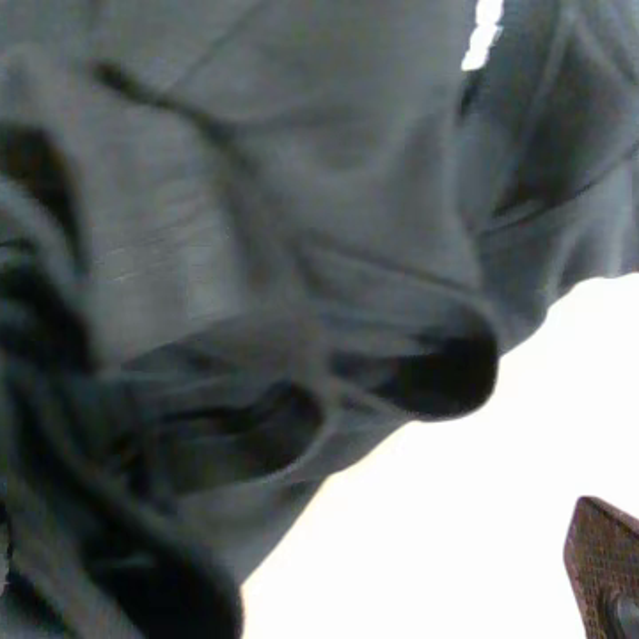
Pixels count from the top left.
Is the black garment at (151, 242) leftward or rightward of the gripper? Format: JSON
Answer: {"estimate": "left"}
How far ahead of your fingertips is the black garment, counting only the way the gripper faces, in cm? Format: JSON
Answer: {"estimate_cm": 3.0}
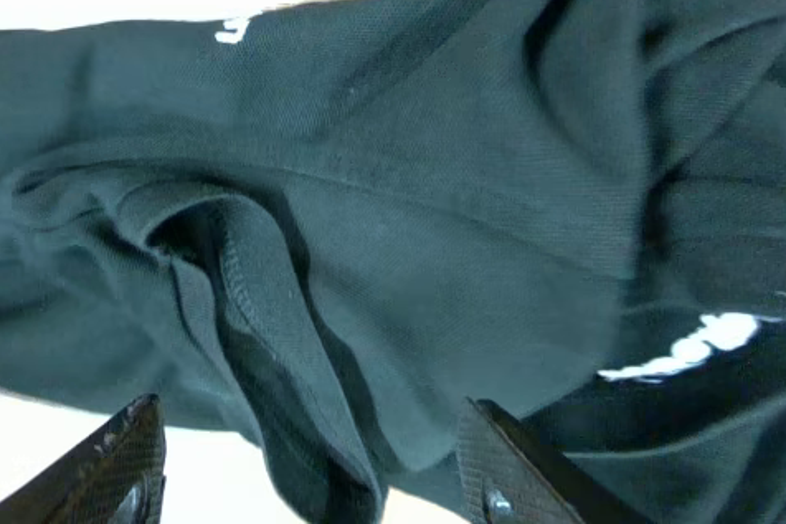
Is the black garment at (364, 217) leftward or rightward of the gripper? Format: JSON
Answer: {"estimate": "right"}
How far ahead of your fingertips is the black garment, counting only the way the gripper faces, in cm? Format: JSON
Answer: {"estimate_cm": 7.5}
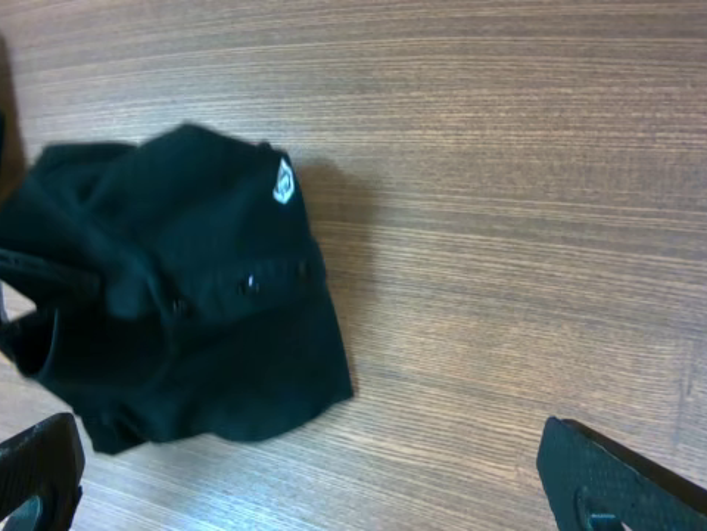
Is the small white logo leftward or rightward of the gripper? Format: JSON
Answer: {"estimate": "left"}
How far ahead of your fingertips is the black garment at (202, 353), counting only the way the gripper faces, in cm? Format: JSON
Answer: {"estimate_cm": 15.7}
